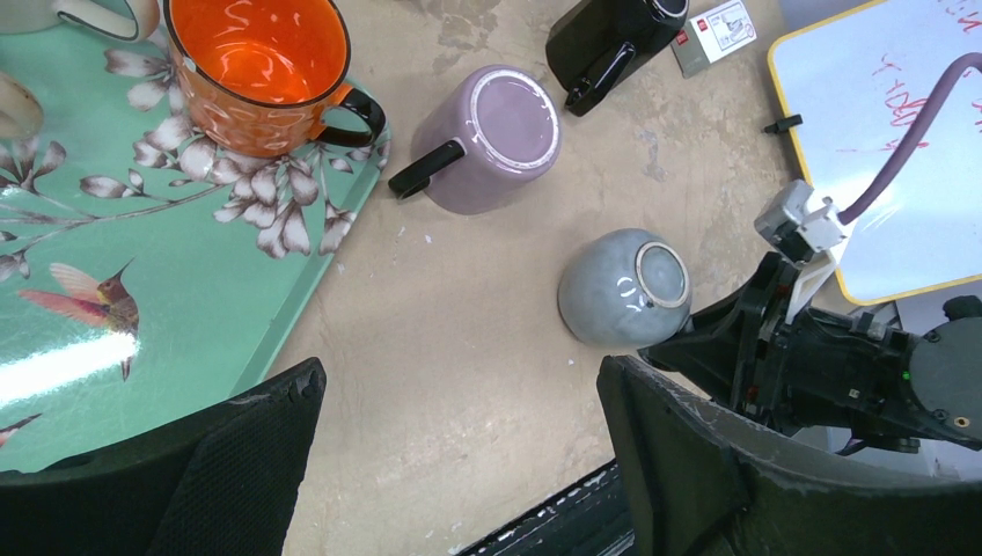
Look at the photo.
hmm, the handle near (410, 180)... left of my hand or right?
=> I'd say left.
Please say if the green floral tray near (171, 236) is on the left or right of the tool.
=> That's left.
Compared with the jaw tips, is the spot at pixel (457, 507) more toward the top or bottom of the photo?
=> The spot at pixel (457, 507) is closer to the bottom edge than the jaw tips.
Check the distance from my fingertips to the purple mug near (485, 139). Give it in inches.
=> About 8.2 in straight-line.
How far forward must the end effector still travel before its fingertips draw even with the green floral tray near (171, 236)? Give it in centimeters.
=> About 14.0 cm.
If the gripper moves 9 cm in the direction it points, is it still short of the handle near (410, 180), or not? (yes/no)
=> Yes
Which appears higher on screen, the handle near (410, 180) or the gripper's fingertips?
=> In the picture, the handle near (410, 180) appears higher than the gripper's fingertips.
